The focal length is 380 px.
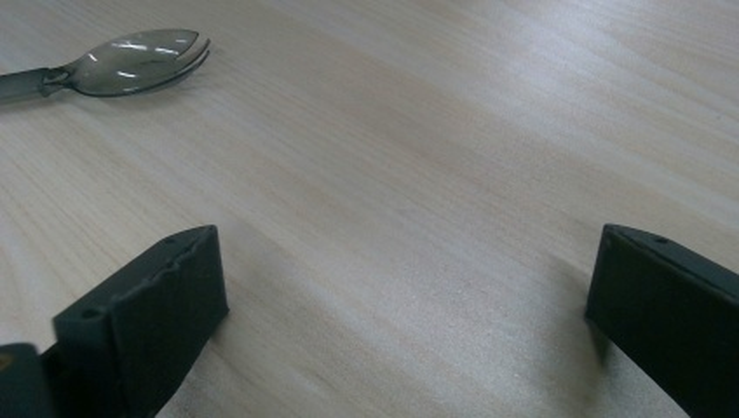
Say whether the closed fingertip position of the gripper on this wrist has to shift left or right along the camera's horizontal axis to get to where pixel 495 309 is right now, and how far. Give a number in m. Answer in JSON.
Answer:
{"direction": "right", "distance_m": 0.031}

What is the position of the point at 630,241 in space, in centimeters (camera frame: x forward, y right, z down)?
(7.7, 5.3, 0.7)

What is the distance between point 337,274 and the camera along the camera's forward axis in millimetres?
124

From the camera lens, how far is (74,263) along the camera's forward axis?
12.7cm

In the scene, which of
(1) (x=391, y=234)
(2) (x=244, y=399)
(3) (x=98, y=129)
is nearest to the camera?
(2) (x=244, y=399)

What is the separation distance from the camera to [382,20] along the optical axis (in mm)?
182

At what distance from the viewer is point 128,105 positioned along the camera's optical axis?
158 millimetres

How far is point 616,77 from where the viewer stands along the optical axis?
6.49 inches

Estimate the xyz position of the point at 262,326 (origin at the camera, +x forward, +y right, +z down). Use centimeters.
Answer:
(11.6, -3.3, 3.6)

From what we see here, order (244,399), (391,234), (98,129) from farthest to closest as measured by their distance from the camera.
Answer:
(98,129)
(391,234)
(244,399)

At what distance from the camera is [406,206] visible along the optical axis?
0.14 meters

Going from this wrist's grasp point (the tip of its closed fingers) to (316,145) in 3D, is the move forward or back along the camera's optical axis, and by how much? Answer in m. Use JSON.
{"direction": "forward", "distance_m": 0.036}

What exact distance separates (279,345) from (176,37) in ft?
0.48

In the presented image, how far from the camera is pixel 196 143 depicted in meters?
0.15

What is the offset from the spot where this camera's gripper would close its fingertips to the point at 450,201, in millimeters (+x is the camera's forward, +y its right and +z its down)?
(23, 20, -9)

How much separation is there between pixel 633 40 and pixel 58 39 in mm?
270

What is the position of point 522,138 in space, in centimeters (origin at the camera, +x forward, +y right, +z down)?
(14.9, 6.0, -2.8)

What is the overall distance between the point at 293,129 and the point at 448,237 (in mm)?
75

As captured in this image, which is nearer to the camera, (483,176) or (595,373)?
(595,373)

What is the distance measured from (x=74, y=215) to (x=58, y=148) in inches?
1.32

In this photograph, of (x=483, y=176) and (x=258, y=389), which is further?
(x=483, y=176)

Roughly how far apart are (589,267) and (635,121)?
0.239 feet

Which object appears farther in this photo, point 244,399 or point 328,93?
point 328,93

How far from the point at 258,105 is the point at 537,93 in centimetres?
11.8

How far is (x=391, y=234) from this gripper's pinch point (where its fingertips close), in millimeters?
19

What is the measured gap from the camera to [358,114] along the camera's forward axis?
156 millimetres

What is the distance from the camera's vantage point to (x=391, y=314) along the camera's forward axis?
0.387 ft
